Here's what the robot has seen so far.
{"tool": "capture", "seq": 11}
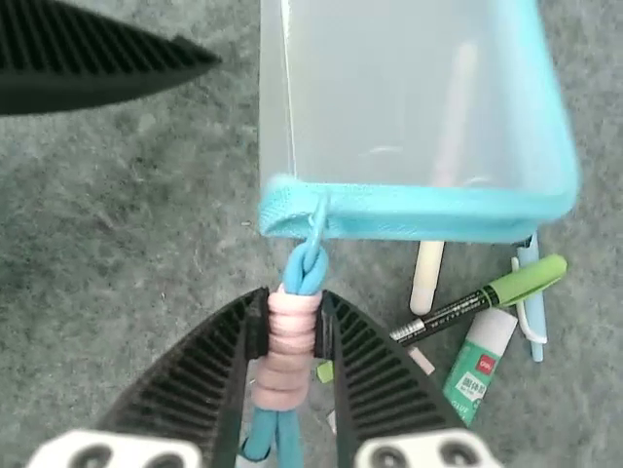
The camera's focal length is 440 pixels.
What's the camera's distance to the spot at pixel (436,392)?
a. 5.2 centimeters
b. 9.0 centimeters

b

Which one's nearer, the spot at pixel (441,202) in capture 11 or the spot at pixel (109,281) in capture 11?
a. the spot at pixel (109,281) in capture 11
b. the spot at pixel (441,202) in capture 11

b

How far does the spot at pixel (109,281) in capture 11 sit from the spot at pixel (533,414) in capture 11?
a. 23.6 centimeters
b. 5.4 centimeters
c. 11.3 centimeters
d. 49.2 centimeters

a

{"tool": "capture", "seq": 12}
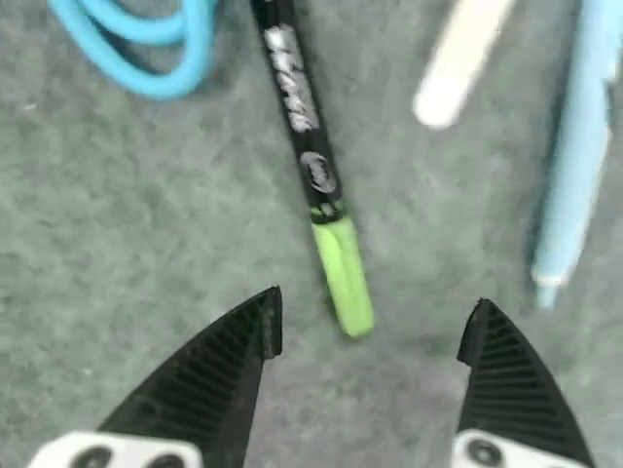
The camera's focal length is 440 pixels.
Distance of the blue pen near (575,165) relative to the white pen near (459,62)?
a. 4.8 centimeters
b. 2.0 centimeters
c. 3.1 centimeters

a

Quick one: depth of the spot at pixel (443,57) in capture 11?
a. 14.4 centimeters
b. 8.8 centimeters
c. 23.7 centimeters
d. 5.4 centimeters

c

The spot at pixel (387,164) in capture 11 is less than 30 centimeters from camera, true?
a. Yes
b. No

a

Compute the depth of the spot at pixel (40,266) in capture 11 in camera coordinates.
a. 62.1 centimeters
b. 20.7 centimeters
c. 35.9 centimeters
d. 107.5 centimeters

b

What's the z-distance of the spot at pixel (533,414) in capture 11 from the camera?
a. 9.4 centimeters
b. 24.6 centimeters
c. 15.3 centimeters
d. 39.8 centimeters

b

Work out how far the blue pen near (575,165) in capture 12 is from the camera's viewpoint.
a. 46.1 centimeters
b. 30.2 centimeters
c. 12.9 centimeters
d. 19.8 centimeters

c

